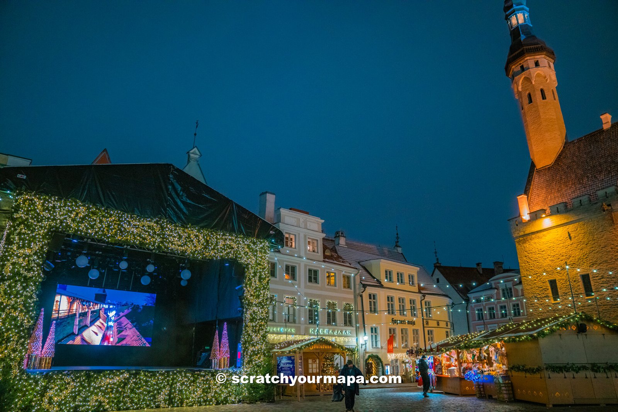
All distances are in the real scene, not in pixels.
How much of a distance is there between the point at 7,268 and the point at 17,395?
3.34 metres

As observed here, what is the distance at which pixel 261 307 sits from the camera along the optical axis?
50.3 ft

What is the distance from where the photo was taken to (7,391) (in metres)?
10.2

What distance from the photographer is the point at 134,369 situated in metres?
12.6

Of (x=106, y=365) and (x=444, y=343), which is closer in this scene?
(x=106, y=365)

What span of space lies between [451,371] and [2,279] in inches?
765

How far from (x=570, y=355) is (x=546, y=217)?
350 inches

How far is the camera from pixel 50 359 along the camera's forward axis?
46.9ft

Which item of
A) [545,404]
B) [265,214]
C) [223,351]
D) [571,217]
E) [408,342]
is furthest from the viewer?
[408,342]

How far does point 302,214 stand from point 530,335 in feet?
54.7

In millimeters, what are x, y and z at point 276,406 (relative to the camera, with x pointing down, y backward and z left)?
(6832, -13469, 1099)

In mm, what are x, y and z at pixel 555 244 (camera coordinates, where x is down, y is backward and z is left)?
(1937, -20016, -12471)

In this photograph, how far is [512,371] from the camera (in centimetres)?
1509

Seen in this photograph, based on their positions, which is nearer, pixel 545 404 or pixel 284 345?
pixel 545 404

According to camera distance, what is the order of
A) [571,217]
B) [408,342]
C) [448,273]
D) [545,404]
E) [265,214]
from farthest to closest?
1. [448,273]
2. [408,342]
3. [265,214]
4. [571,217]
5. [545,404]

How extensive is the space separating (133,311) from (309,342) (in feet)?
27.5

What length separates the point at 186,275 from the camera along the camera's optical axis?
50.0 feet

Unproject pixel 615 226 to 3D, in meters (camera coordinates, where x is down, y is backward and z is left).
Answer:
(0.90, -17.64, -13.68)

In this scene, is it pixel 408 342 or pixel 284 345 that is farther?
pixel 408 342

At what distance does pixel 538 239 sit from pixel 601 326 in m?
7.14

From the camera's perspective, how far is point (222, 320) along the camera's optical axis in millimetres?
18297

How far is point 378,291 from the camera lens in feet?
102

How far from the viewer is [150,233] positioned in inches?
528
